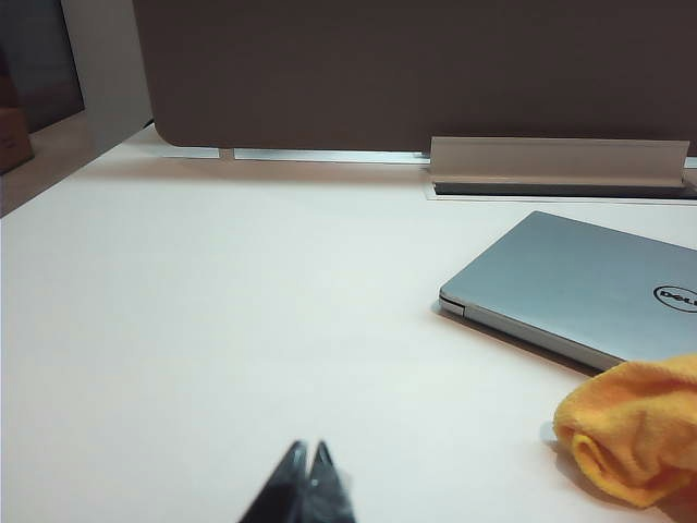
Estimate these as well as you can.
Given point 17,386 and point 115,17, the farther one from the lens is point 115,17.
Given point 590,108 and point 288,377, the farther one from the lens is point 590,108.
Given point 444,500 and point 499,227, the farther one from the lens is point 499,227.
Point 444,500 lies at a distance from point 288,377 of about 5.3 inches.
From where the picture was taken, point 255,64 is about 27.7 inches away.
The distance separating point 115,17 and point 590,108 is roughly 69.8 inches.
